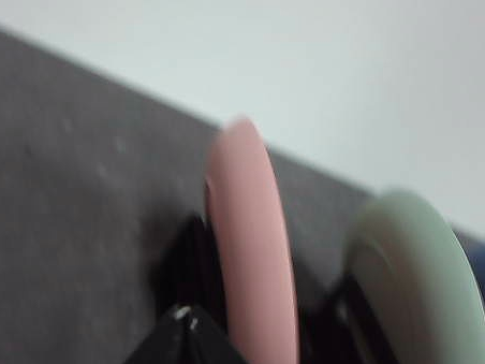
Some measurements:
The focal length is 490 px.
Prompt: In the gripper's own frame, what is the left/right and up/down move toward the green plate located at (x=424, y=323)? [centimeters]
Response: Right by 15.3 cm / down by 11.1 cm

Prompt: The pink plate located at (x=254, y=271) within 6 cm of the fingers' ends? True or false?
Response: False

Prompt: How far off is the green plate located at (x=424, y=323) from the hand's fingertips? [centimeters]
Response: Around 25.1 cm

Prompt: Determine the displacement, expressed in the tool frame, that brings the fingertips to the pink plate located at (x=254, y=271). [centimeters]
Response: Right by 3.5 cm / down by 4.9 cm / forward by 11.9 cm

